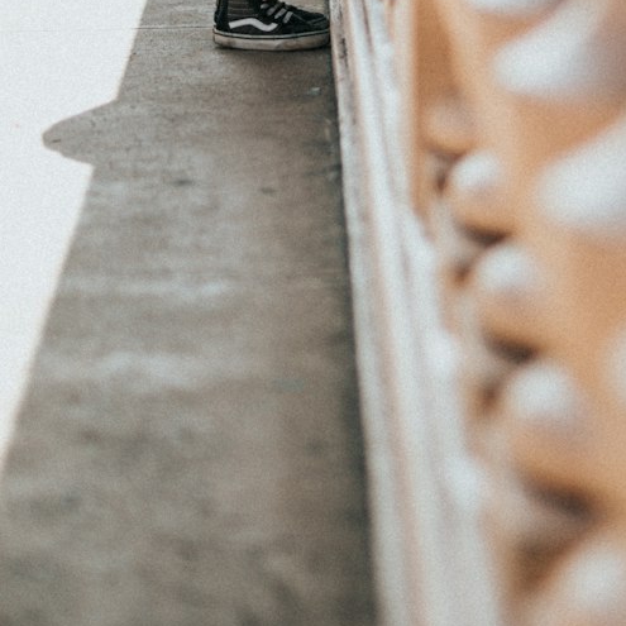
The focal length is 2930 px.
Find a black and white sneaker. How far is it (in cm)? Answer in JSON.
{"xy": [264, 22], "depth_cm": 410.2}
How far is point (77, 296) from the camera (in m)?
3.19
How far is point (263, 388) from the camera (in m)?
3.00
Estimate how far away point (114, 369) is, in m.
3.03
